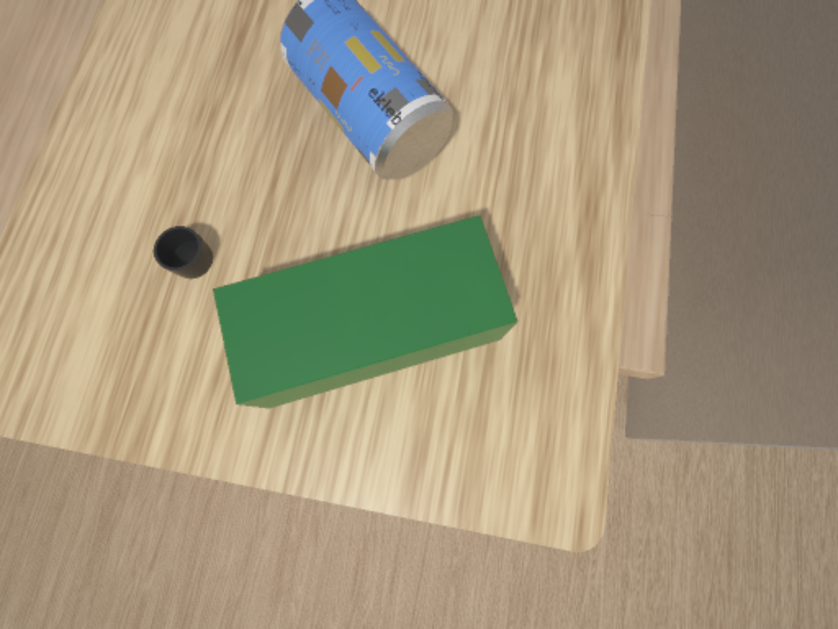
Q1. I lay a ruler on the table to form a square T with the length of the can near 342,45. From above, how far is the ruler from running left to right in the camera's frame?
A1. around 38°

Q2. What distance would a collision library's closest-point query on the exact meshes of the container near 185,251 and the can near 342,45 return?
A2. around 5 in

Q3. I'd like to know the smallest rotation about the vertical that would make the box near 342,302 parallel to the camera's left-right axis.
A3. around 17°

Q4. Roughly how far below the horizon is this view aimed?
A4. around 76°

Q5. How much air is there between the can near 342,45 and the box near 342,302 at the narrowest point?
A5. around 2 in

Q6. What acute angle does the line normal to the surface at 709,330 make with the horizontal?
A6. around 0°

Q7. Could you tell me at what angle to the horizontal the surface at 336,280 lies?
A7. around 0°

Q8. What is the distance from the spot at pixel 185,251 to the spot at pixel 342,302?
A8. around 6 in

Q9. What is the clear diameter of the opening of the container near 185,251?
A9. around 1 in

